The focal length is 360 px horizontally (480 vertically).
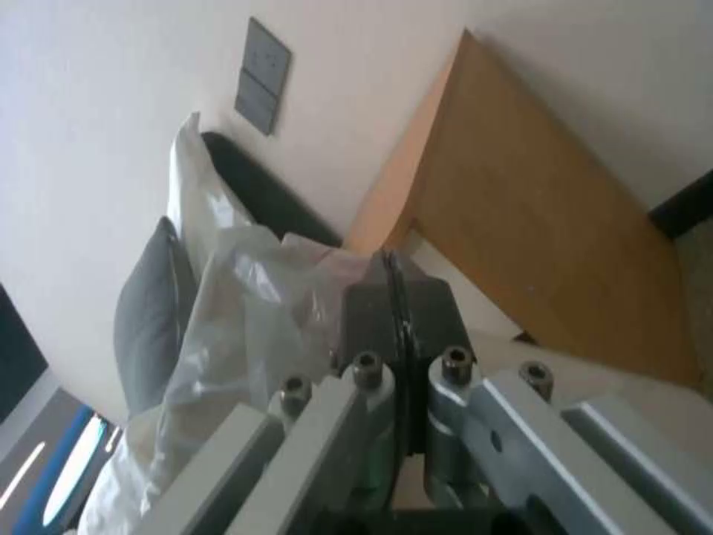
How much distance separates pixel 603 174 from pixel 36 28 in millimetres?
1261

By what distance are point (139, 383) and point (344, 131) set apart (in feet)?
1.618

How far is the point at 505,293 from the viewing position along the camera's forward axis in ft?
1.205

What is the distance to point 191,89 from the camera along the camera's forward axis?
81.0 cm

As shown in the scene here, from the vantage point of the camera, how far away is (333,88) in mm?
689

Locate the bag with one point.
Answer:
(238, 311)

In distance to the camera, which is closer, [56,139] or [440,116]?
[440,116]

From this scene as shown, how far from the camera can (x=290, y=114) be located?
758 millimetres

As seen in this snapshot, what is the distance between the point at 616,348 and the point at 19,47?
138.2 centimetres

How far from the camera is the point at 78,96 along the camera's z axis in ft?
3.141

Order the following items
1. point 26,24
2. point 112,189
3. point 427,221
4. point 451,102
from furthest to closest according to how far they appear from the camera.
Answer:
point 112,189
point 26,24
point 451,102
point 427,221

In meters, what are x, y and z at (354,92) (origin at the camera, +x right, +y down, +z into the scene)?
(-0.004, -0.248, 0.677)

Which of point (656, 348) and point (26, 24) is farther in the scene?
point (26, 24)

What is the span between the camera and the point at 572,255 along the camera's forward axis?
1.481 feet

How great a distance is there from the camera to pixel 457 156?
412 millimetres

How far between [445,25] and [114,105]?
849mm

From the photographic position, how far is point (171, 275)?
1.853 feet

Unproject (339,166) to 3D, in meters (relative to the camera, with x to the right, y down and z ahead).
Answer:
(-0.039, -0.167, 0.794)
